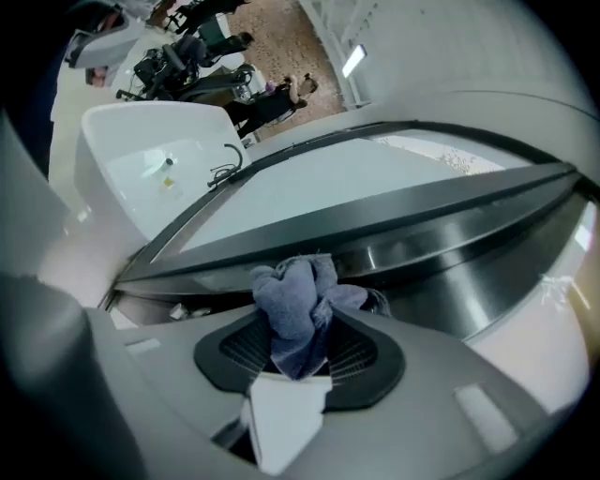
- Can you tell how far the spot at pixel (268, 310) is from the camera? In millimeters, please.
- 86 mm
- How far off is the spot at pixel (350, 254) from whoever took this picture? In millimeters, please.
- 137 mm
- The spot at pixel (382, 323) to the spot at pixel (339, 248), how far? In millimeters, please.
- 89 mm
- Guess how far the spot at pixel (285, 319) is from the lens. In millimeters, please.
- 85 mm
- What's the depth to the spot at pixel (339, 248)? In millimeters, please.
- 147 mm
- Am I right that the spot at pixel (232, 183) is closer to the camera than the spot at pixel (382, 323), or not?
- no
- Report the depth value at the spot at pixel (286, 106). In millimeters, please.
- 1576 mm
